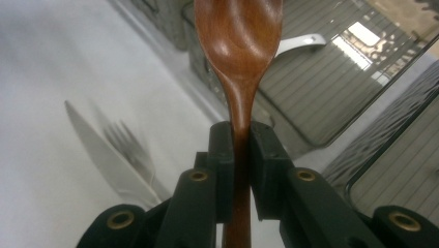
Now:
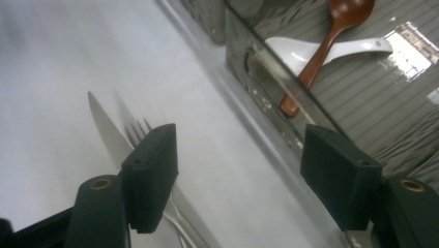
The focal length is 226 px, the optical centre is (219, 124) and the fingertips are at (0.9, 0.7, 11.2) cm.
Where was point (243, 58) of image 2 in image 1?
[203, 61]
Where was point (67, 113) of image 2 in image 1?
[46, 122]
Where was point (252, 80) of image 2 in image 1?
[212, 78]
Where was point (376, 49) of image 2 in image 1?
[313, 42]
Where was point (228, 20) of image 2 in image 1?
[186, 30]
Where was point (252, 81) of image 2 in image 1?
[212, 79]
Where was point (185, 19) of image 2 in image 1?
[150, 29]
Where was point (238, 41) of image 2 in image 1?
[197, 48]
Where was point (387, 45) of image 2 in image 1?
[321, 39]
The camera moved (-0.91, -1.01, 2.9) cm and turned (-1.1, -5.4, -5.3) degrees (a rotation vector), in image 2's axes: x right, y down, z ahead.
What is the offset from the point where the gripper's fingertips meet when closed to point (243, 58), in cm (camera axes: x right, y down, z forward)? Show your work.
Match in image 1: (203, 61)
Lens distortion: small
With the camera's turn undone = (203, 61) rotated by (1.1, 5.4, 5.3) degrees = (230, 56)
Disparity in x = 230 − 243 = -13 px
Pixels from centre = 230 − 219 = 11 px
Depth = (focal length × move right − pixels from centre × move ahead) / disparity = (226 × (-0.91) − 11 × 2.9) / (-13) = (-205.66 − 31.9) / (-13) = -237.56 / (-13) = 18.3 cm
Right of the camera = (x − centre x) × depth / focal length = (243 − 219) × 18.3 / 226 = 1.9 cm
Down from the camera = (y − centre y) × depth / focal length = (58 − 124) × 18.3 / 226 = -5.3 cm
From the fingertips = (right, down, depth) − fingertips = (1.9, -5.3, 18.3) − (0.9, 0.7, 11.2) = (1.0, -6.0, 7.1) cm
Between the fingers? no
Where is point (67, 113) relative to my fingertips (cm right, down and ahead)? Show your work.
Match in image 1: (46, 122)
Lens distortion: small, but the shift is too small to rely on once the turn is undone
Estimated depth ≈ 20.9 cm
Right of the camera = (x − centre x) × depth / focal length = (67 − 219) × 20.9 / 226 = -14.1 cm
Down from the camera = (y − centre y) × depth / focal length = (113 − 124) × 20.9 / 226 = -1.0 cm
From the fingertips = (right, down, depth) − fingertips = (-14.1, -1.0, 20.9) − (0.9, 0.7, 11.2) = (-15.0, -1.7, 9.7) cm
Between the fingers? no
